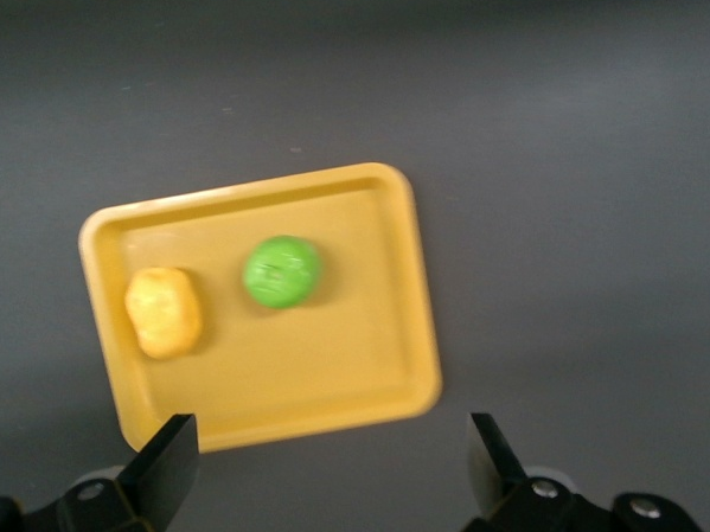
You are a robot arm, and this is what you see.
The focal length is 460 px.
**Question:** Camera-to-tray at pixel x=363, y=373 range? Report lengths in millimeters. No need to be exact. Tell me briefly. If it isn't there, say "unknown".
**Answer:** The depth is 498mm.

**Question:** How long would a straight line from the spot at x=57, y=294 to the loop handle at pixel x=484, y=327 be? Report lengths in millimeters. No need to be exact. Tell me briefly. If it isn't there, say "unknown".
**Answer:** unknown

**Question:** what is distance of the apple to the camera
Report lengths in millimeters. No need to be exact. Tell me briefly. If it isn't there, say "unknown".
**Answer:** It's roughly 420mm from the lens.

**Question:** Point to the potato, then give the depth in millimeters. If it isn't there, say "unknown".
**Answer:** x=164, y=311, 431mm

